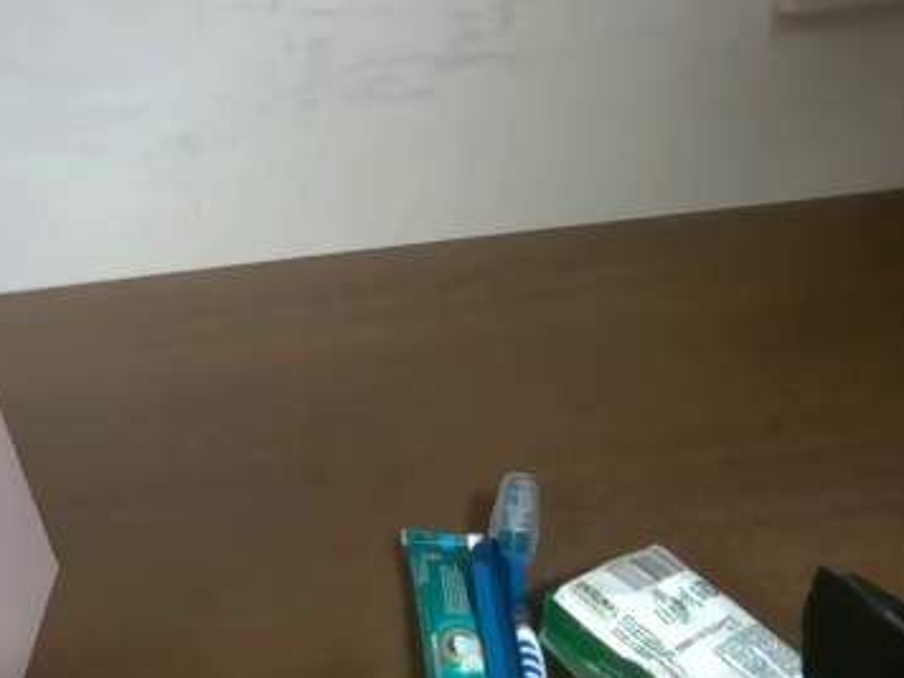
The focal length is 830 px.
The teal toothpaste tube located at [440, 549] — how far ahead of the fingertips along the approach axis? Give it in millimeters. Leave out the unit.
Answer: 191
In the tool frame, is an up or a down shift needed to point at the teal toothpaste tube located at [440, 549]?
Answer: down
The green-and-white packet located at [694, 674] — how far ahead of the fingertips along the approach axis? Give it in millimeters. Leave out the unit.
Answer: 109
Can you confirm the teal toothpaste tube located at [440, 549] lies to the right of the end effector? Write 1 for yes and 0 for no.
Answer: 1
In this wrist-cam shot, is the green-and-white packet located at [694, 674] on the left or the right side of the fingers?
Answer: right
